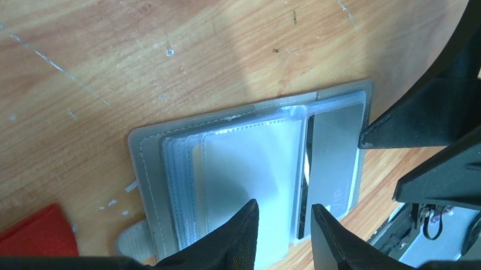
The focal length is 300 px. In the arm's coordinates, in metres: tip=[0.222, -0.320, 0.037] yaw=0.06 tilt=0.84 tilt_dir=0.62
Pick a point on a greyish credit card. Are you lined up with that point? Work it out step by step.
Greyish credit card: pixel (333, 166)
Going straight down, the gripper lands at: (257, 189)
Gap right in the image ≈ 0.063 m
Gap up in the image ≈ -0.006 m, ignoring height (the point only appears above the landing spot because of the viewpoint)
Image right, in the arm's axes = (cos(yaw), sin(yaw)) = (cos(0.06), sin(0.06)) = (0.998, 0.060)
Image up, in the arm's axes = (-sin(yaw), cos(yaw)) = (-0.060, 0.998)
Move = gap right · image right + gap up · image up = 0.063 · (0.998, 0.060) + (-0.006) · (-0.060, 0.998) = (0.063, -0.002) m
Target = tip + move = (0.222, -0.320) + (0.063, -0.002) = (0.285, -0.322) m
Distance to move = √(0.063² + (-0.002)²) = 0.063 m
Lined up (within 0.02 m)? 0.063 ≥ 0.02, so no
